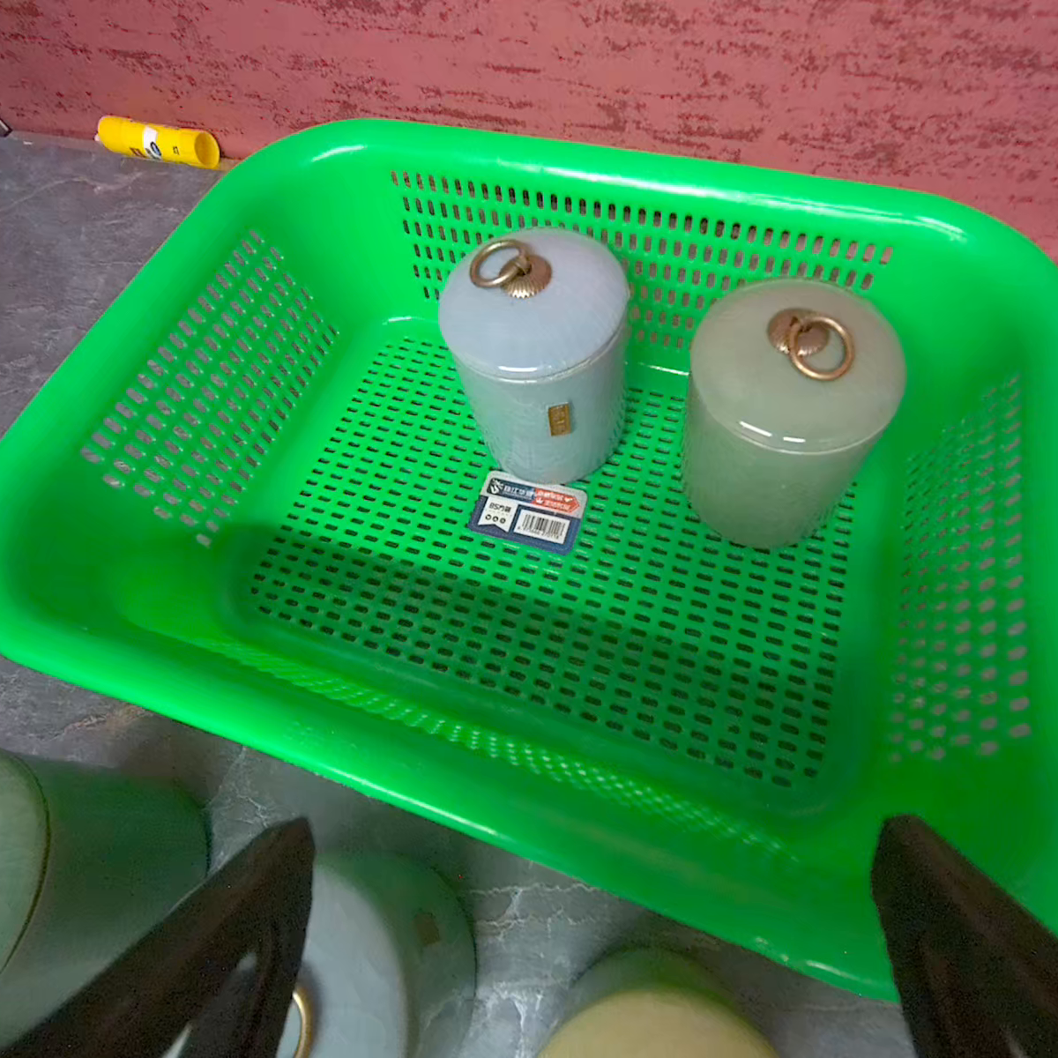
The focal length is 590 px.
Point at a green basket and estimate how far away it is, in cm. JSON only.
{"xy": [673, 711], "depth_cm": 25.9}
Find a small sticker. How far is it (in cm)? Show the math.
Location: (525, 512)
Endpoints: (478, 498), (579, 525)
Span in pixels = √((579 - 478)² + (525 - 498)²) = 105 px
Actual span ≈ 5.5 cm
Depth = focal length × actual span / span in pixels = 590 × 5.5 / 105 = 30.9 cm
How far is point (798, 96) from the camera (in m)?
0.342
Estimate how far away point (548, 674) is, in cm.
26.5
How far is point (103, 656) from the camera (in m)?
0.180
